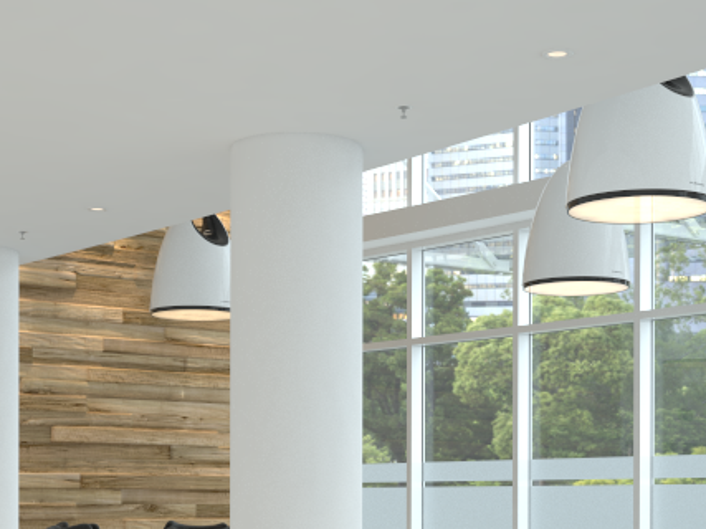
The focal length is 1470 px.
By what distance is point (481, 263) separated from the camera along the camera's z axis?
53.2 feet

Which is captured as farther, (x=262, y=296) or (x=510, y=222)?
(x=510, y=222)

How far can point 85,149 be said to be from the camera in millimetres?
7521

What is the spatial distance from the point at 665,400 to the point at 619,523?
4.31ft

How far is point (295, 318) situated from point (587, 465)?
8367 mm

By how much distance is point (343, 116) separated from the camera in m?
6.90

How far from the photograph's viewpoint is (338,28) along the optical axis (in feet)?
18.6

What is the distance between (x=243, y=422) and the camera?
707 cm

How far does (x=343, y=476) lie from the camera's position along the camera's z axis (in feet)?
23.0

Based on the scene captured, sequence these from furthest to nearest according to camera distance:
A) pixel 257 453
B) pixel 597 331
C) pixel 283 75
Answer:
1. pixel 597 331
2. pixel 257 453
3. pixel 283 75

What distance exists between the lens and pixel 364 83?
638 cm

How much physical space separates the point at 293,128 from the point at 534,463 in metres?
8.91

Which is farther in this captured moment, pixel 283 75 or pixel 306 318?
pixel 306 318

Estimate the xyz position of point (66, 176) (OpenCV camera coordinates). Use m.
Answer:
(-1.55, -0.47, 8.11)

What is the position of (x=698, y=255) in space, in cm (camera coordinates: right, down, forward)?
(327, -7, 1409)

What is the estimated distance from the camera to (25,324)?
52.0 ft

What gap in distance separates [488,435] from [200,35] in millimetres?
10637

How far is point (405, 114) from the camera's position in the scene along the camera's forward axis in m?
6.87

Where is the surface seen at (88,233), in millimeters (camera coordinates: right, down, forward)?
(-1738, -193, 9790)

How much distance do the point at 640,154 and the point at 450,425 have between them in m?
8.08

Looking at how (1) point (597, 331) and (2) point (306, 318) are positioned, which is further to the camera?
(1) point (597, 331)

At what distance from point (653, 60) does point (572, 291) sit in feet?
20.8

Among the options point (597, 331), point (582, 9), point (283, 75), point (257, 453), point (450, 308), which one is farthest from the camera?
point (450, 308)
